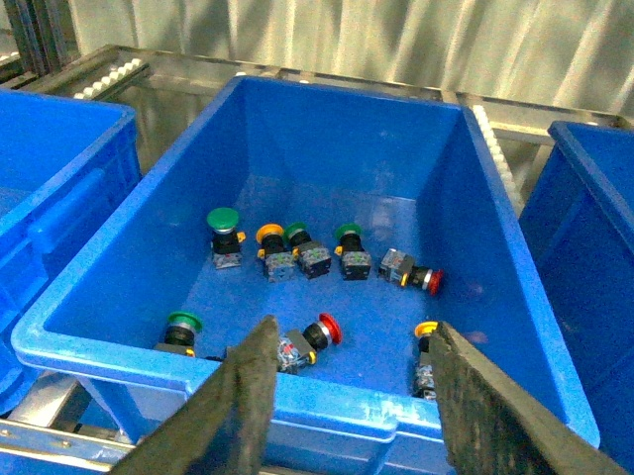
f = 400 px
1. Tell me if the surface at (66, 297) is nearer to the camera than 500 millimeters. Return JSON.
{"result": true}
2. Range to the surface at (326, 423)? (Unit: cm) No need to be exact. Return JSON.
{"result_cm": 21}
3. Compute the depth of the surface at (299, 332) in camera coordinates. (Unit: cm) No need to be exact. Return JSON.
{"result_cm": 43}
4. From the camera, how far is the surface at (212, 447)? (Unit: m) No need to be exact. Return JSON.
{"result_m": 0.06}
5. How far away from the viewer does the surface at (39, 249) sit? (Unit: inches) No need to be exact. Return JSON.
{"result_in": 13}
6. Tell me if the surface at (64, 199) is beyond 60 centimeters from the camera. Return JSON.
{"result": false}
